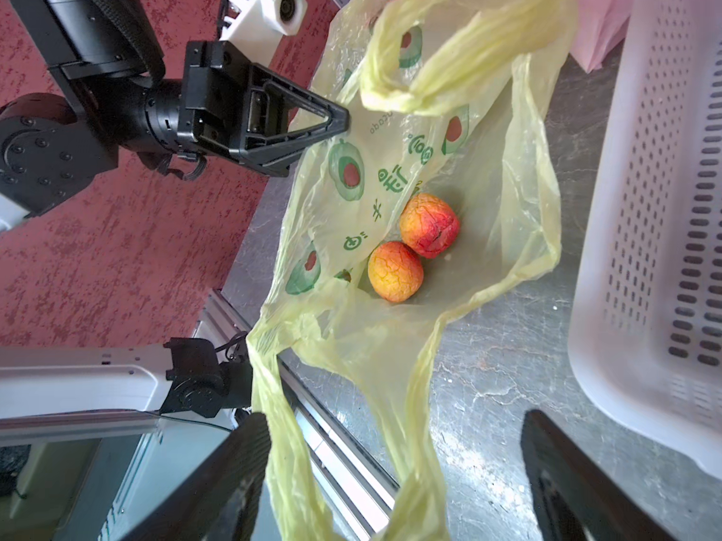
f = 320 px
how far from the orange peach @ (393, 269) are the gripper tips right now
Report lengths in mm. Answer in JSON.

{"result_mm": 261}

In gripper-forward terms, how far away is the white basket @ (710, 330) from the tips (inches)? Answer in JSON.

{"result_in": 4.8}

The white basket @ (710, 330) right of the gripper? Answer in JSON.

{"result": true}

